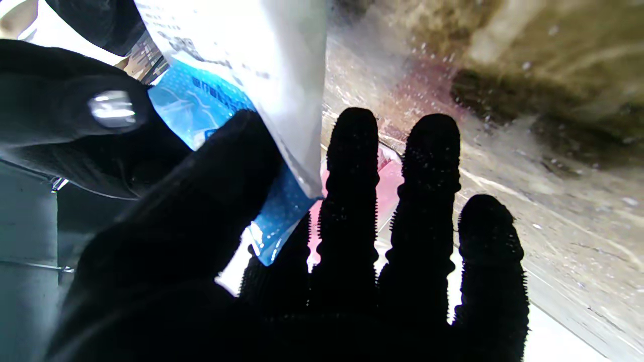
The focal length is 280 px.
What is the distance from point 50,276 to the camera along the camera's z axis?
200.3 cm

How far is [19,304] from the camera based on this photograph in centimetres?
174.5

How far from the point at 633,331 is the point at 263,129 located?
0.778 ft

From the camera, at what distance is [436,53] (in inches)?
2.76

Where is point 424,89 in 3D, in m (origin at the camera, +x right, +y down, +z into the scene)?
(0.032, -0.031, 0.089)

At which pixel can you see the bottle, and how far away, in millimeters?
(387, 185), 211 millimeters

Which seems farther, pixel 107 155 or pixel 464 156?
pixel 107 155

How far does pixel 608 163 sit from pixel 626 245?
4.5cm

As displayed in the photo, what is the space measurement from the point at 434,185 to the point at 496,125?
2.4 cm

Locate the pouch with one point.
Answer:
(236,96)

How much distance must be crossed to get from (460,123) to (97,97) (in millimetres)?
131

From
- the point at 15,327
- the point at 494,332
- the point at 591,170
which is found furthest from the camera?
the point at 15,327

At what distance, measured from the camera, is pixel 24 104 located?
0.10 m

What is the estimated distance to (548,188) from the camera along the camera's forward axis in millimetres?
87

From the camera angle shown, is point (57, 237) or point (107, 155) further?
point (57, 237)

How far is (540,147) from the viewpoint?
0.238 feet

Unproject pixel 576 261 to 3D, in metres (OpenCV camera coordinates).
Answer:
(0.116, 0.035, 0.126)

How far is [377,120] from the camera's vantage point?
0.15 m

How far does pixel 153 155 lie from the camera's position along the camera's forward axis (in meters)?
0.16
